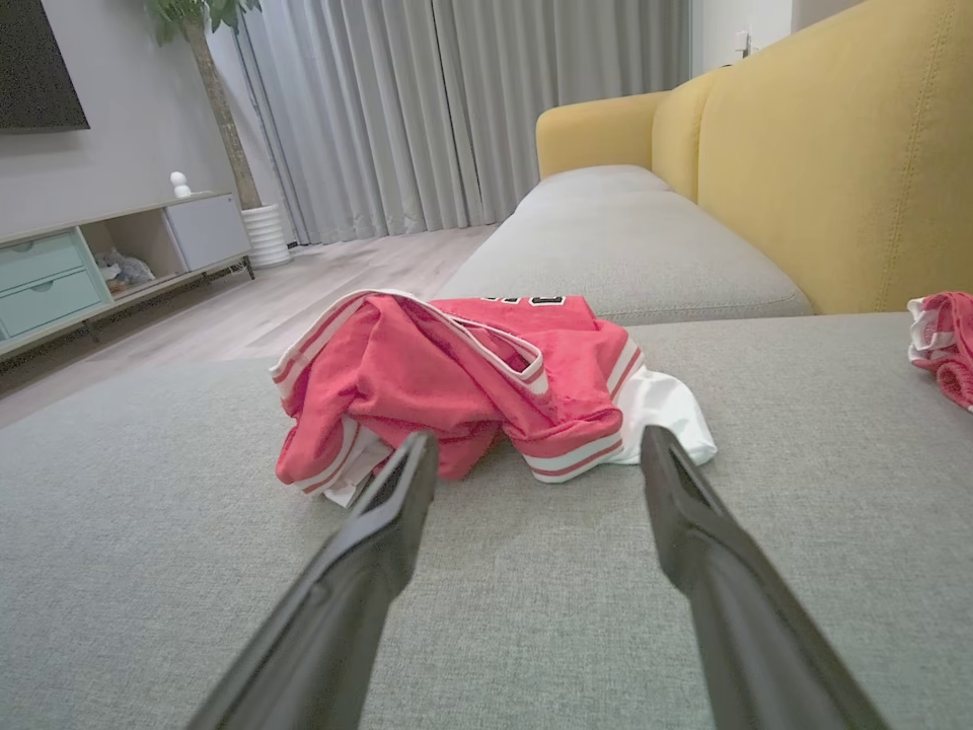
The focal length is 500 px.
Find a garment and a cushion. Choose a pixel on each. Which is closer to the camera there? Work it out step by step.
Garment: at (470, 368), depth ≈ 25.9 cm
Cushion: at (618, 244), depth ≈ 83.5 cm
Compare the depths: 25.9 < 83.5
Closer to the camera: garment
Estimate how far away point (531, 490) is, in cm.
26.9
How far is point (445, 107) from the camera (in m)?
3.50
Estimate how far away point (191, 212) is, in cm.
254.7
